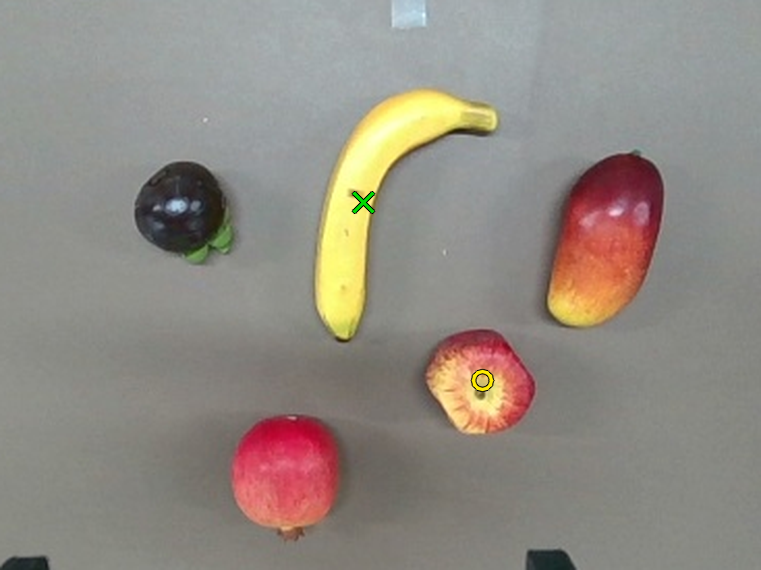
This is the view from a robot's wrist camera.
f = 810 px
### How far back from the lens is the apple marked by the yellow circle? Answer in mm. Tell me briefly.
528 millimetres from the camera.

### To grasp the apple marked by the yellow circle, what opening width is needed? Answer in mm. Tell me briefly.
About 61 millimetres, judging by the image.

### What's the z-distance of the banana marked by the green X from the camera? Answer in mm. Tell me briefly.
Around 541 millimetres.

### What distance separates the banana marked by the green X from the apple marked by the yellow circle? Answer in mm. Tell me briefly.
Looks like 142 millimetres.

